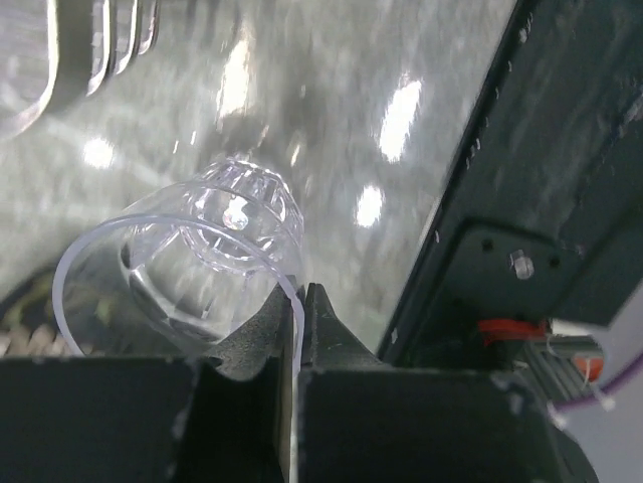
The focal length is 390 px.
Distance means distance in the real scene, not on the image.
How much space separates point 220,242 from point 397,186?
0.098 metres

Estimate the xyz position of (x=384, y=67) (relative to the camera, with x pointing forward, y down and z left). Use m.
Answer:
(0.181, -0.081, -0.030)

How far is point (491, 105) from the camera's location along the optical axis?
0.187 metres

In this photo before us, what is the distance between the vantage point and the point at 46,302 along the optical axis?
229mm

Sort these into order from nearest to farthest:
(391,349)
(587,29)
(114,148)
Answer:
(587,29)
(114,148)
(391,349)

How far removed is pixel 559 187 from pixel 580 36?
7.0 cm

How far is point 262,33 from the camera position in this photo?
17.6 cm

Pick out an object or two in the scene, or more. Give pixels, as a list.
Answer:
- clear glass (201,251)

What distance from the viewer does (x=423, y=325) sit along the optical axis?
9.68 inches

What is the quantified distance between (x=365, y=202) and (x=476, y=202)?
0.059m

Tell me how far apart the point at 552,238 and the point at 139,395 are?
233mm

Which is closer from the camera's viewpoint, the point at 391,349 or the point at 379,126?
the point at 379,126

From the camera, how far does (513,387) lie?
33 millimetres

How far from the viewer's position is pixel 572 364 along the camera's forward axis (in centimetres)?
25.9

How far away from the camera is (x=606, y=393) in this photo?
0.272 meters

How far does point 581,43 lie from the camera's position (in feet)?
0.563

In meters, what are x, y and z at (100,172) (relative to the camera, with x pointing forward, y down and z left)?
(0.209, -0.038, 0.117)

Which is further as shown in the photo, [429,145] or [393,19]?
[429,145]
